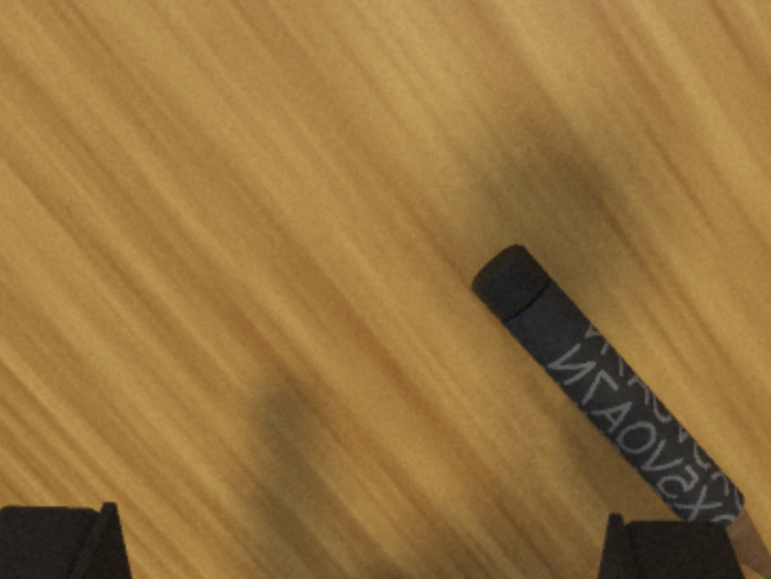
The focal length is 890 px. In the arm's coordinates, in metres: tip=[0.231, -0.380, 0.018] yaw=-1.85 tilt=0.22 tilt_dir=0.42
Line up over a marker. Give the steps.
Marker: pixel (618, 400)
Where the gripper would land: (449, 299)
Gap right in the image ≈ 0.041 m
Gap up in the image ≈ -0.015 m
Image right, in the arm's axes = (cos(yaw), sin(yaw)) = (cos(-1.85), sin(-1.85)) = (-0.276, -0.961)
Image up, in the arm's axes = (-sin(yaw), cos(yaw)) = (0.961, -0.276)
Move = gap right × image right + gap up × image up = 0.041 × (-0.276, -0.961) + (-0.015) × (0.961, -0.276) = (-0.026, -0.035) m
Goal = tip + move = (0.231, -0.380) + (-0.026, -0.035) = (0.205, -0.415) m
Length of the move = √((-0.026)² + (-0.035)²) = 0.044 m
Already lined up (within 0.02 m)? 0.044 ≥ 0.02, so no
